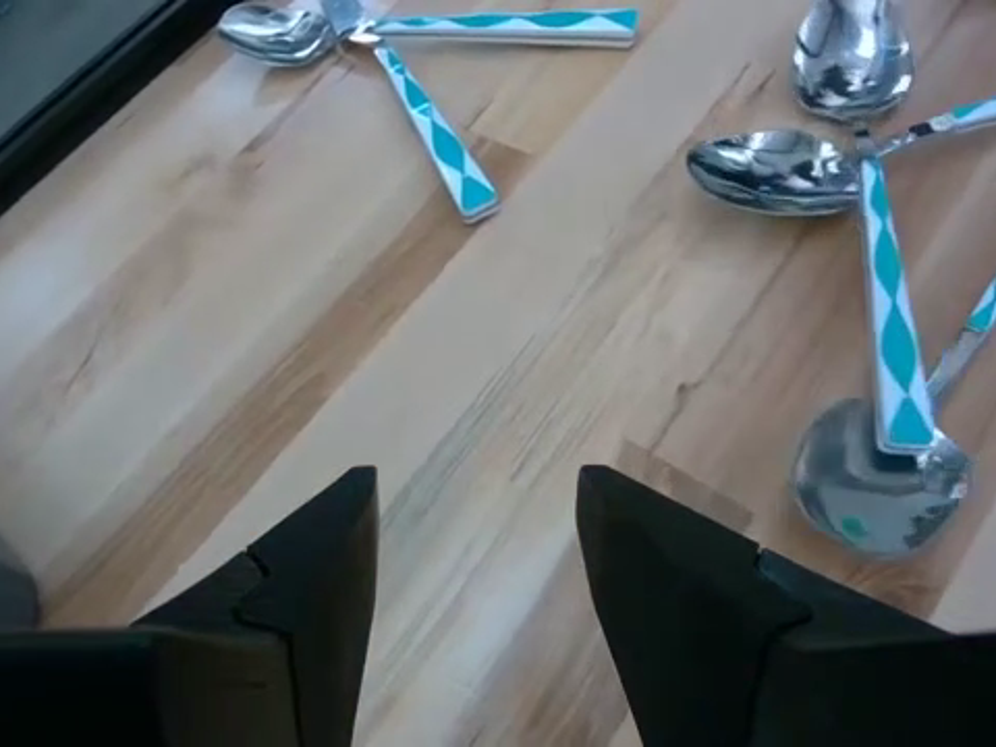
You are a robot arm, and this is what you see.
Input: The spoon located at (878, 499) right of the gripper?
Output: Yes.
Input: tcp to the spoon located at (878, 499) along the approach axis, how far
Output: It's 0.045 m.
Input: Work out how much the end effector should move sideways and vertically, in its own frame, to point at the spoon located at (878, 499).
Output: The gripper should go 0.101 m right and 0.026 m down.
